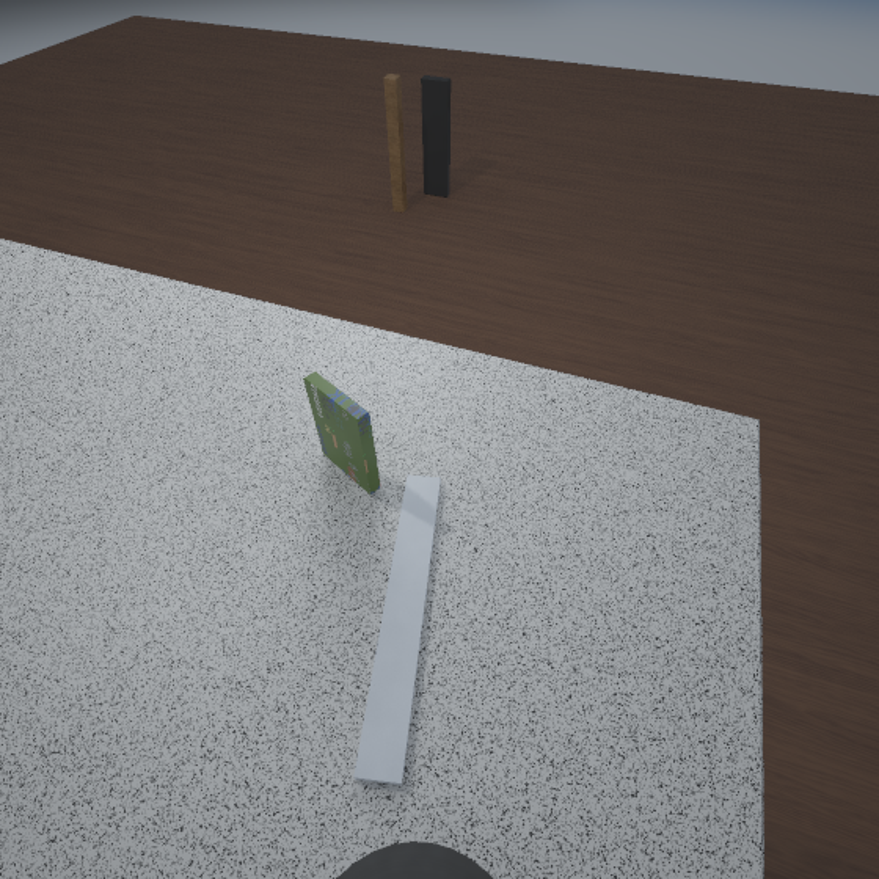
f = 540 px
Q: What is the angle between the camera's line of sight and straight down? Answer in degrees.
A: approximately 40°
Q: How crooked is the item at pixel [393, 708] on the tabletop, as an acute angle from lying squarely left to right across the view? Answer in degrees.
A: approximately 84°
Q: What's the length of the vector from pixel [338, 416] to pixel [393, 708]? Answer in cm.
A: approximately 17 cm
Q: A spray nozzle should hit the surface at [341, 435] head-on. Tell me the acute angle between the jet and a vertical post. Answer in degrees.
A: approximately 90°
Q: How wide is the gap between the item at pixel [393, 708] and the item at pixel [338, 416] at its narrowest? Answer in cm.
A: approximately 2 cm
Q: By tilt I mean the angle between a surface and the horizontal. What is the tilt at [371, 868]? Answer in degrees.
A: approximately 64°
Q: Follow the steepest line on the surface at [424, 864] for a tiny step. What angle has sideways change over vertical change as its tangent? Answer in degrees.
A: approximately 26°
